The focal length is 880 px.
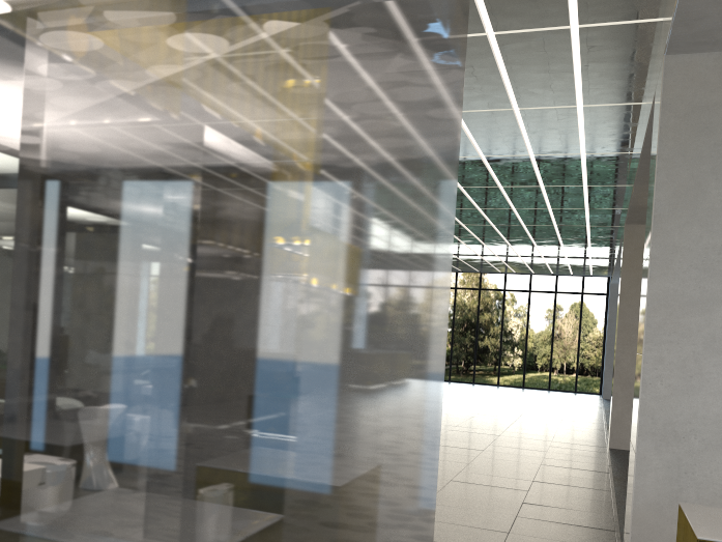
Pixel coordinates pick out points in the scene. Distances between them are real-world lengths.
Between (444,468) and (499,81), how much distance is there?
23.8ft

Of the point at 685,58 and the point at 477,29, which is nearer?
the point at 685,58

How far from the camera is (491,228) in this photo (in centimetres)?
2981

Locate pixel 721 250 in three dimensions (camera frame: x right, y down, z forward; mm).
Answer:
(3392, -163, 9754)

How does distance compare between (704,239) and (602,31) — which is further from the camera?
(602,31)

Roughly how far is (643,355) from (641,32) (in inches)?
145

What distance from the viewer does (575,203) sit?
78.6 feet

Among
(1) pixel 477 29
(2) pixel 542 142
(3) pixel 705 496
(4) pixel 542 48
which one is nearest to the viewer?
(3) pixel 705 496

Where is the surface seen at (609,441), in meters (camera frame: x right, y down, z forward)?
(5.77, 4.16, 23.04)

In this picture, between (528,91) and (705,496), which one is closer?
(705,496)

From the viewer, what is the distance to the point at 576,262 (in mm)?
40938

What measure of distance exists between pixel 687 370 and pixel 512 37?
419 centimetres

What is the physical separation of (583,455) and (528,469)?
3647 mm

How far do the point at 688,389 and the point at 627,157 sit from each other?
29.6 feet

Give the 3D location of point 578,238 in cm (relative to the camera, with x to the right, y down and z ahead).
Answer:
(689, -96, 3181)

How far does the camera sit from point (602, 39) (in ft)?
36.9

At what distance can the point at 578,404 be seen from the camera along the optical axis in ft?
128

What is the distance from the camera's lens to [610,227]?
28.5 meters

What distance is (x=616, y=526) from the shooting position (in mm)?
12899

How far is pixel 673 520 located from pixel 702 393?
1.29 m

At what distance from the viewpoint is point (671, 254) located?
9.85 metres

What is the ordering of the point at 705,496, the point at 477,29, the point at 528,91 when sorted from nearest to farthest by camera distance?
the point at 705,496
the point at 477,29
the point at 528,91

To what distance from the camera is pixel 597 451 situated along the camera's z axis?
2204cm
